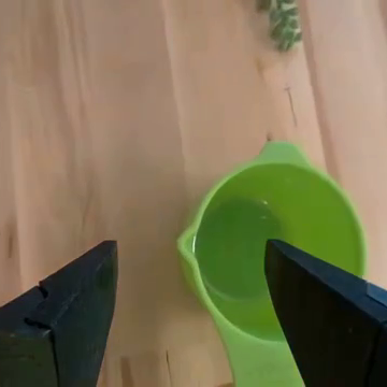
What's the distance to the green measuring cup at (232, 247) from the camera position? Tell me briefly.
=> 19.1 centimeters or so.
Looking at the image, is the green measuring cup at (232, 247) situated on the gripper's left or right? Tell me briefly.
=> Easy: right.
